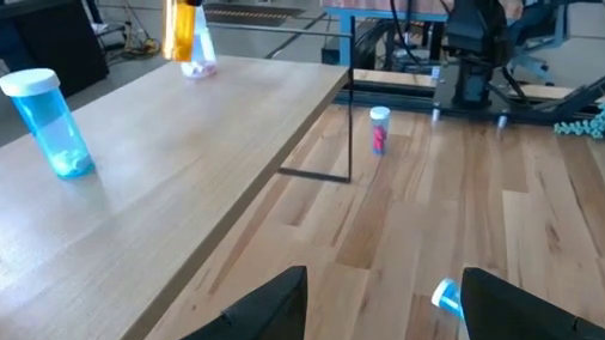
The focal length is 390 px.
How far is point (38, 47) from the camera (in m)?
2.448
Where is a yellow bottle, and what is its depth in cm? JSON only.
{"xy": [177, 52], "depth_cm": 30.8}
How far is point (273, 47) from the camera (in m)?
3.366
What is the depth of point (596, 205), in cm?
46.8
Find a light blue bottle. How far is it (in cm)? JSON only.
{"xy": [28, 85], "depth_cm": 21.0}
